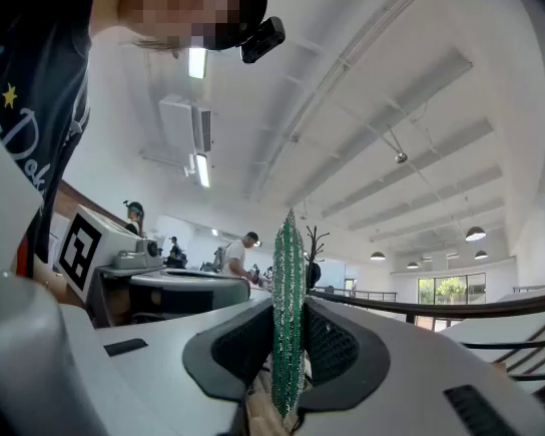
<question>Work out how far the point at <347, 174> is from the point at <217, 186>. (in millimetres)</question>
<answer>About 3849 mm.</answer>
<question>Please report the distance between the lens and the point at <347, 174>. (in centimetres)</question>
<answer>About 342.5 cm.</answer>
